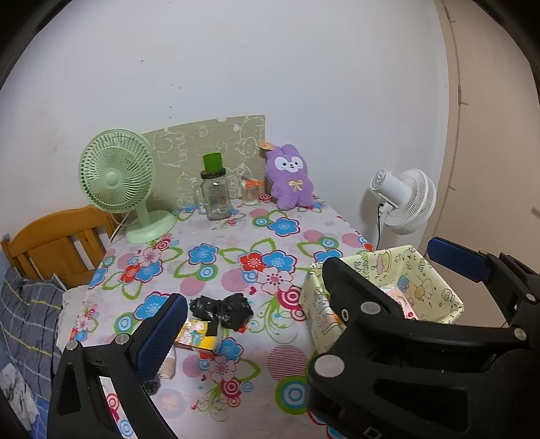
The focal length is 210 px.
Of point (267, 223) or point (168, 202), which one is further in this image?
point (168, 202)

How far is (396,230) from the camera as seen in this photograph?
29.06 inches

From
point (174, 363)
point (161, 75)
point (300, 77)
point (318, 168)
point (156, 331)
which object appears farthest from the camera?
point (318, 168)

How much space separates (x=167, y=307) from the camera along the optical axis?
0.09 meters

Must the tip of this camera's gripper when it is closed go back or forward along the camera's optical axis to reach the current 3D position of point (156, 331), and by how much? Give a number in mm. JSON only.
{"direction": "back", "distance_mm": 54}

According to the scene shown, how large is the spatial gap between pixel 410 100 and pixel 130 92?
1134mm

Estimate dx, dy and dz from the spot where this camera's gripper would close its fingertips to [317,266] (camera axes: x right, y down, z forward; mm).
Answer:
(61, 6, 141)

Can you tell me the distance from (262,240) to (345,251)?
0.20 metres

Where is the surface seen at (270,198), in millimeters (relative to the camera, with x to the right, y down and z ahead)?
(-7, -127, 698)

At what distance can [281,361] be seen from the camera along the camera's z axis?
0.826 feet

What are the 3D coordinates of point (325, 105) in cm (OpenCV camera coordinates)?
(19.0, -46.4, 61.9)

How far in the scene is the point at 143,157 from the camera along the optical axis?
380mm

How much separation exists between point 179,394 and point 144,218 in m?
0.50

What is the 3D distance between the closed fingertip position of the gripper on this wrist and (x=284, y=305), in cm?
22.4

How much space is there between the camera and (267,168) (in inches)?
24.84

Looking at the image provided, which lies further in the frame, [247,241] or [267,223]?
[267,223]

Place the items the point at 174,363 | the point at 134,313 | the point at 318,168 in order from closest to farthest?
the point at 174,363 → the point at 134,313 → the point at 318,168

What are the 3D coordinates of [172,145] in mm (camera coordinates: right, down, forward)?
(-316, -288, 563)

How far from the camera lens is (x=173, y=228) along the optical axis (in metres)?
0.56

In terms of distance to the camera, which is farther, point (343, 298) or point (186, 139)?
point (186, 139)

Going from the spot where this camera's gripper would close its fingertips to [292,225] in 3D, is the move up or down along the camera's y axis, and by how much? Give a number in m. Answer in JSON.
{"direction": "up", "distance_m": 0.063}

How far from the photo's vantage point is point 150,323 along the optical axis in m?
0.08

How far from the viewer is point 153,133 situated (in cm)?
52.0

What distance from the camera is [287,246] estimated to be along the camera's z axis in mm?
475

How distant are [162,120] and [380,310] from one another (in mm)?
701

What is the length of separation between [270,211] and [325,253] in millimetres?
239

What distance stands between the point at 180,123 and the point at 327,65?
0.54 m
